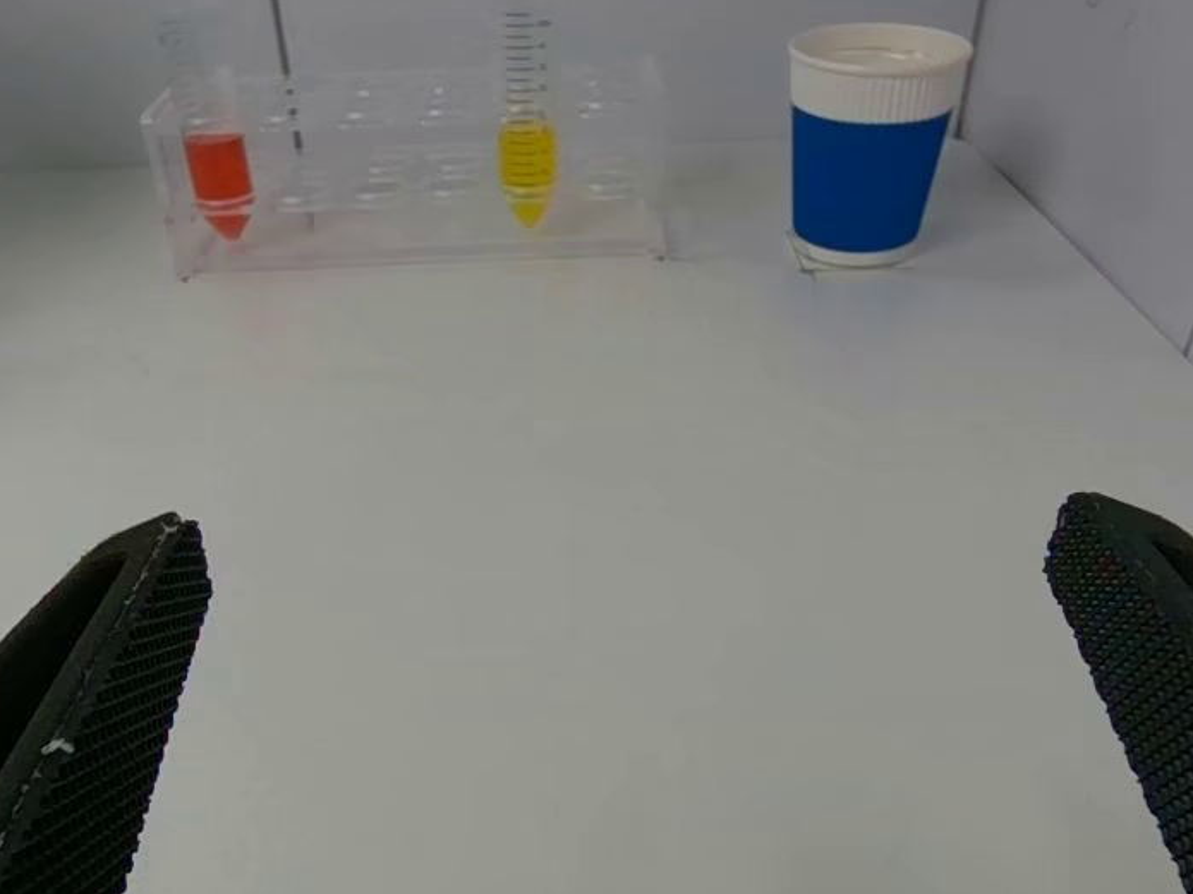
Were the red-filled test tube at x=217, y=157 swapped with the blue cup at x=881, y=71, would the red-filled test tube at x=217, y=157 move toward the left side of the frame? no
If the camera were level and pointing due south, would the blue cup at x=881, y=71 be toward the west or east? west
